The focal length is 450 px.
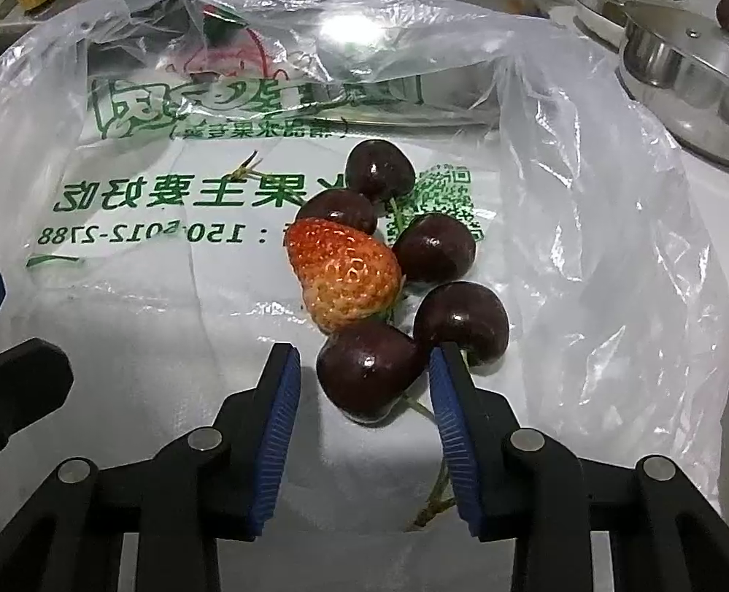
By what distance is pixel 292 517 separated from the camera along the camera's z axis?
0.367ft

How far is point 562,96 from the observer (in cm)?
14.3

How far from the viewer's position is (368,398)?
0.12 meters

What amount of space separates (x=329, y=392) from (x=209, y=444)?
0.05 m

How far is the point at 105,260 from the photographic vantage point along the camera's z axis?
159 mm

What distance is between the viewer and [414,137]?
0.21m

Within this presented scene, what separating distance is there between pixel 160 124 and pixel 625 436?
23.7 centimetres

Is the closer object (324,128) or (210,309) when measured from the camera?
(210,309)

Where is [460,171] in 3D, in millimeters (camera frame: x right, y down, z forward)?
(45, -57, 198)

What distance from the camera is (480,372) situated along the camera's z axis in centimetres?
13.7

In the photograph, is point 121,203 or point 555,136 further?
point 121,203

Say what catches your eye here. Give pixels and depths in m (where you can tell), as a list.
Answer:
- lidded pot (714, 88): 0.192 m
- clear plastic bag (239, 198)

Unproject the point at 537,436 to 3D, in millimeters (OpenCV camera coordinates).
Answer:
(33, 28, 80)

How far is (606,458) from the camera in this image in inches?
3.97

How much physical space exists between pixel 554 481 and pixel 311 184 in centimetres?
15.9

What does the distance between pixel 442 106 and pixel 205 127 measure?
0.12 meters

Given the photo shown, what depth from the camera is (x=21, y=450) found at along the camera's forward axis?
0.11 metres

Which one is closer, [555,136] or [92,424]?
[92,424]
